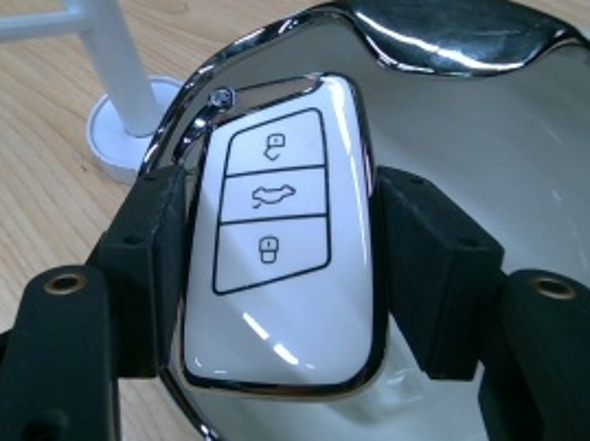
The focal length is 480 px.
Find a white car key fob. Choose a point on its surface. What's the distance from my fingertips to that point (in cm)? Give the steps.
Where the fingertips would meet: at (278, 216), depth ~ 11.2 cm
White car key fob: at (284, 323), depth ~ 8.9 cm
Ahead = object depth - fingertip depth = 8.9 - 11.2 = -2.3 cm
Right of the fingertips ~ -0.1 cm
Down from the fingertips ~ 1.9 cm
Straight-line distance = sqrt(ahead**2 + right**2 + down**2) = sqrt((-2.3)**2 + (-0.1)**2 + 1.9**2) = 3.0 cm
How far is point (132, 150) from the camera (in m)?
0.23
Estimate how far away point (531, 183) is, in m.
0.14
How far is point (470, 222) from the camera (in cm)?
7.9
